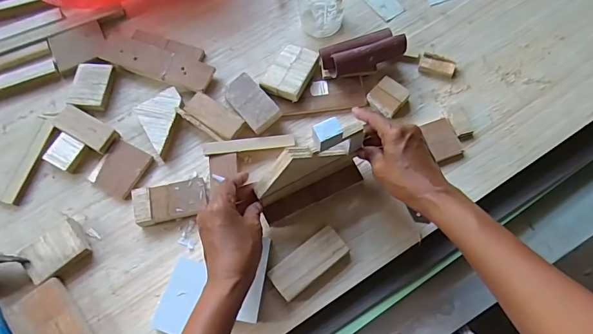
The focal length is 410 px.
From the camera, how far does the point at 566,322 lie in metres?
0.297

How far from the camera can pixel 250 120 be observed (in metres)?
0.520

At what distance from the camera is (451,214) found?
374 millimetres

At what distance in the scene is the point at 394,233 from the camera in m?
0.481

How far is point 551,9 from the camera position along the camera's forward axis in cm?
57.7

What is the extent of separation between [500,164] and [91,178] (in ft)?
1.666

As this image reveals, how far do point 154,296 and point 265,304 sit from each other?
128mm

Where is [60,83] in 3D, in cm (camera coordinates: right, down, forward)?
(-32.4, -11.5, 56.5)

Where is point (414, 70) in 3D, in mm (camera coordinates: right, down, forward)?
(160, -130, 555)

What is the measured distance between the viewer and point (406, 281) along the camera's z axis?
1.604ft

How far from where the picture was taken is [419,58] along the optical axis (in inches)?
21.79

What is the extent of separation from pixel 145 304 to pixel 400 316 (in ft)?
0.982

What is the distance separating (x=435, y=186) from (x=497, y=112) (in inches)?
8.08

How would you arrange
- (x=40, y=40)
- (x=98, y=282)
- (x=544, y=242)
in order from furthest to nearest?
1. (x=40, y=40)
2. (x=544, y=242)
3. (x=98, y=282)

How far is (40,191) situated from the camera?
1.695 ft

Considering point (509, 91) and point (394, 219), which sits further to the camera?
point (509, 91)

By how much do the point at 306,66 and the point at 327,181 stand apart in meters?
0.157

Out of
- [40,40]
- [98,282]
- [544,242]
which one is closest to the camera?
[98,282]

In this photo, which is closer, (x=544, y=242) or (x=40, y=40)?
(x=544, y=242)

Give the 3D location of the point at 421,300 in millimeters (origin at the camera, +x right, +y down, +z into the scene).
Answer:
(152, 162, 502)

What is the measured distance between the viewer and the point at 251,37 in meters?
0.590

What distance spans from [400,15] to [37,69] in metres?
0.511

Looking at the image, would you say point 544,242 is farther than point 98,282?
Yes
